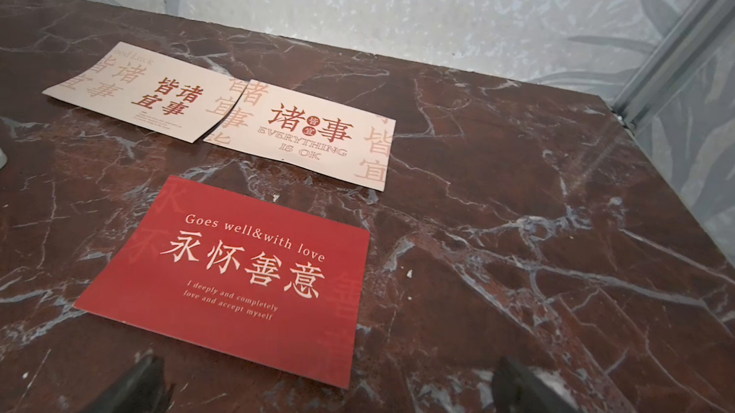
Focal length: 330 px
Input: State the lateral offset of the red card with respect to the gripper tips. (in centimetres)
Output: Left: 6 cm.
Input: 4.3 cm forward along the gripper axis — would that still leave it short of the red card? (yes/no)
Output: Yes.
